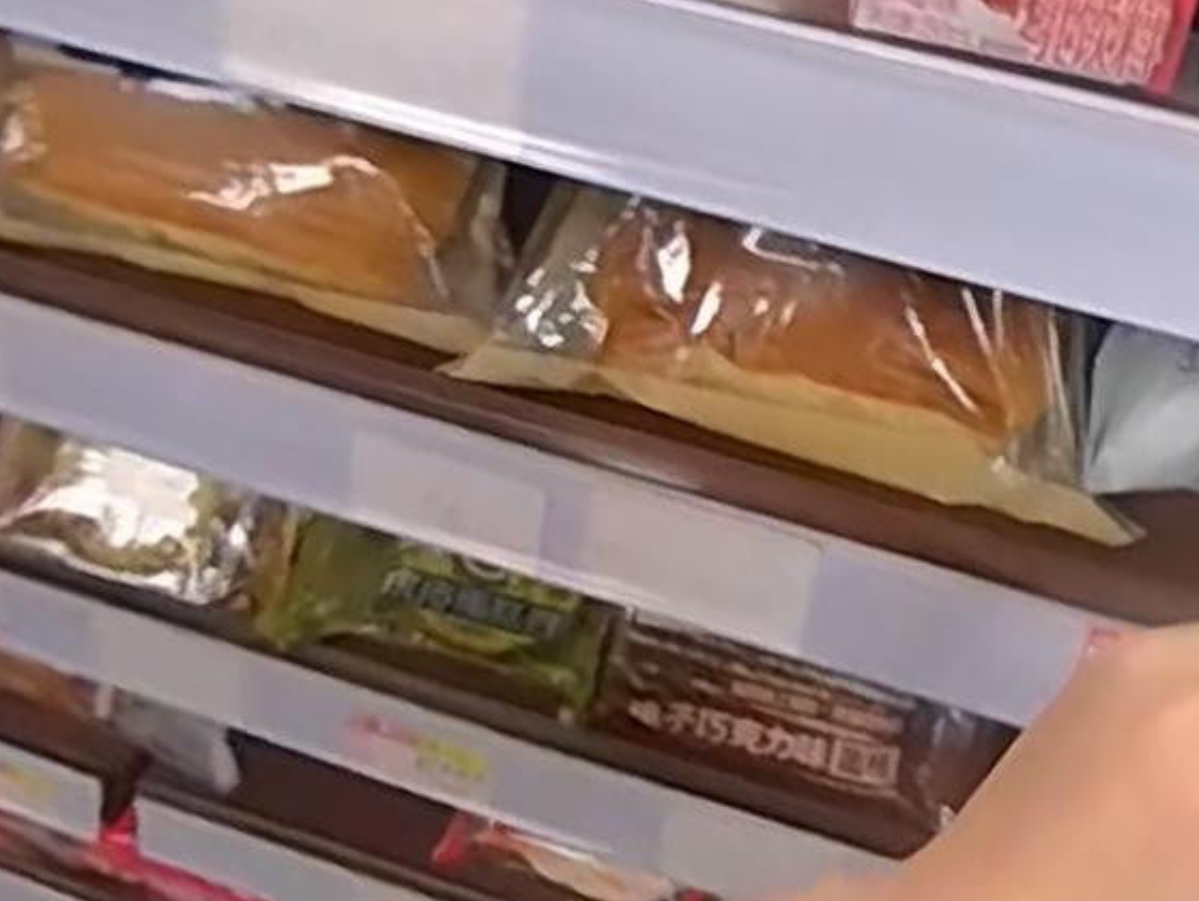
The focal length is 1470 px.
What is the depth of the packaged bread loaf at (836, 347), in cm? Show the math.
Edges: (456, 364), (1137, 539)
True size ≈ 20.0 cm
Size in pixels = √((1137 − 456)² + (539 − 364)²) = 703 px
Distance = focal length × true size / size in pixels = 1470 × 20.0 / 703 = 41.8 cm
